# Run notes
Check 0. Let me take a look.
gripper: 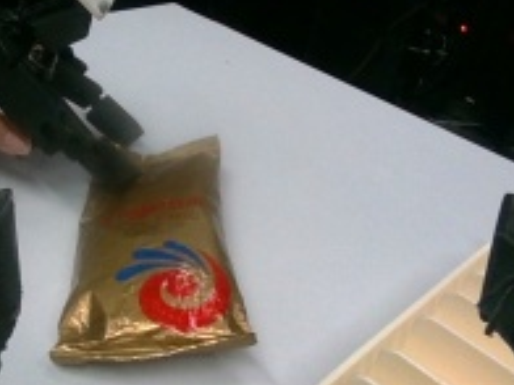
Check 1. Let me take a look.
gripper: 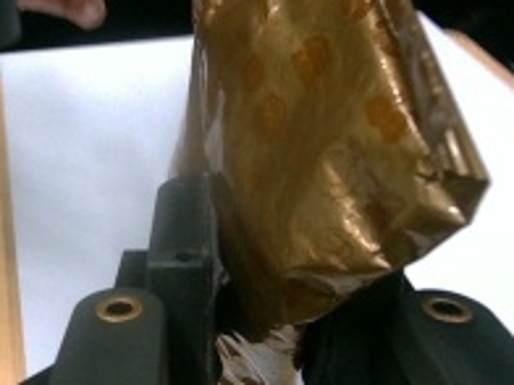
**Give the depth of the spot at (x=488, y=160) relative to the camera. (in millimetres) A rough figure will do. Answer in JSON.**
{"answer_mm": 521}

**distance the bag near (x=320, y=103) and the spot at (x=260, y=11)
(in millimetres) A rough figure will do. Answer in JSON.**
{"answer_mm": 16}

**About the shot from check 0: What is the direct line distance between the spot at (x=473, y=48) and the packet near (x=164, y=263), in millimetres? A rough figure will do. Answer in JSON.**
{"answer_mm": 2027}

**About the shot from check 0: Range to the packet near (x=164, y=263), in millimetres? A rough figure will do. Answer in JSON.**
{"answer_mm": 296}

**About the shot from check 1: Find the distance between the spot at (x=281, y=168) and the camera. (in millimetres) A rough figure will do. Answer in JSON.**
{"answer_mm": 74}

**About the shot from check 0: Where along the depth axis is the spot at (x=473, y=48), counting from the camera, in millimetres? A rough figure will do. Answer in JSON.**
{"answer_mm": 2080}

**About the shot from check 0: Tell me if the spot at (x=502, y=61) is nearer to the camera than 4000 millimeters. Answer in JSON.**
{"answer": true}

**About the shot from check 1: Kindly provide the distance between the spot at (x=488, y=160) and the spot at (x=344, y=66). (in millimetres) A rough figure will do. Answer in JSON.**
{"answer_mm": 493}

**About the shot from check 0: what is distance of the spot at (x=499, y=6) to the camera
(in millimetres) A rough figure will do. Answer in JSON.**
{"answer_mm": 1996}

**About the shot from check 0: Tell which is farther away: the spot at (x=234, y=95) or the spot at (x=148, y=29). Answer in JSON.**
{"answer": "spot at (x=148, y=29)"}

